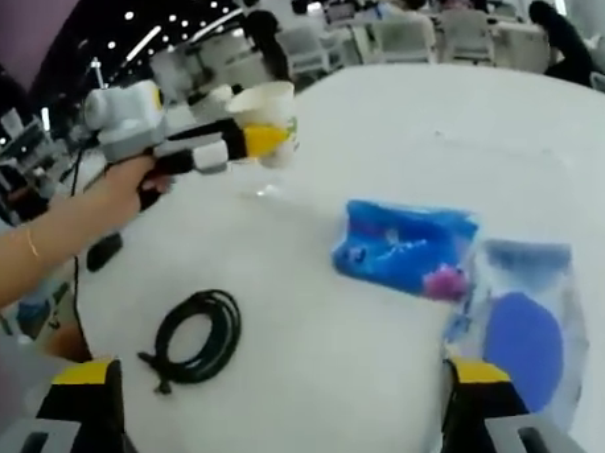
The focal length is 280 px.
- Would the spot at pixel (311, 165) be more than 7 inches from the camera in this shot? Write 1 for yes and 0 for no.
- 1
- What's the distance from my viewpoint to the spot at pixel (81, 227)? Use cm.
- 20.3 centimeters
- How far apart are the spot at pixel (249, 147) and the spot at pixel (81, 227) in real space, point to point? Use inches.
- 7.0 inches
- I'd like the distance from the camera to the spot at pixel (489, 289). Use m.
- 0.194 meters
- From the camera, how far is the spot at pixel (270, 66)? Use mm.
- 3214 millimeters
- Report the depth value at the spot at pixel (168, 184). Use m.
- 0.275 meters
